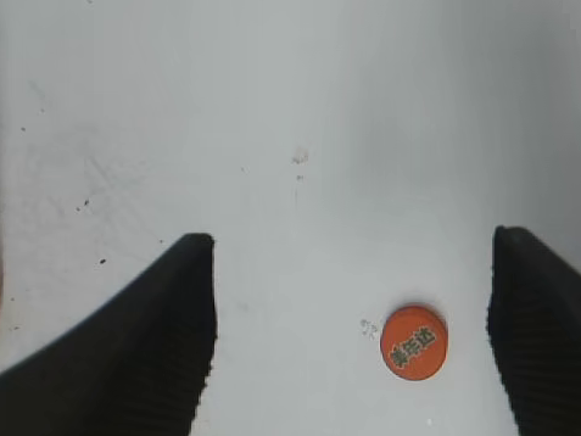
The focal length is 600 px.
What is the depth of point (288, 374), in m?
0.276
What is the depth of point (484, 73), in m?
0.267
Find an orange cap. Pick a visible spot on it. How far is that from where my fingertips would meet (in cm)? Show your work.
Where the fingertips would meet: at (354, 278), depth: about 12.1 cm
Orange cap: at (414, 339), depth: about 25.4 cm
Forward = object depth - fingertip depth = 25.4 - 12.1 = 13.3 cm
Right of the fingertips: about 2.4 cm
Down from the fingertips: about 5.4 cm
Distance = sqrt(forward^2 + right^2 + down^2) = sqrt(13.3^2 + 2.4^2 + 5.4^2) = 14.6 cm
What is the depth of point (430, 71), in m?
0.271
